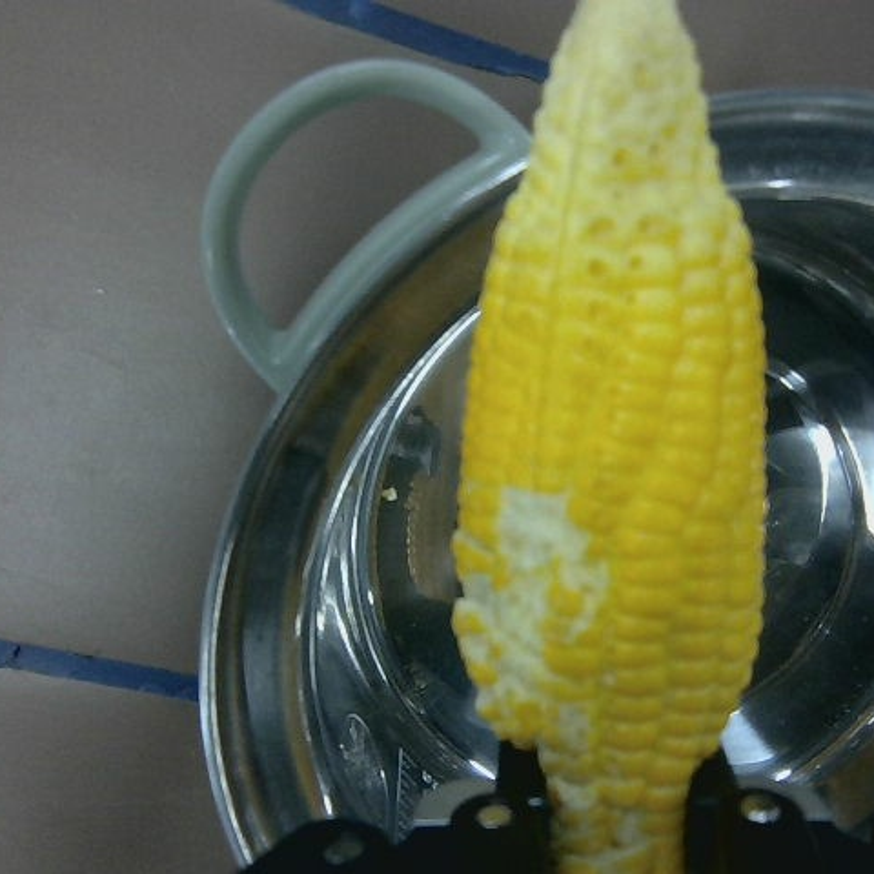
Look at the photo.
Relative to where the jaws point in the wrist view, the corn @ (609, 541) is five centimetres up.
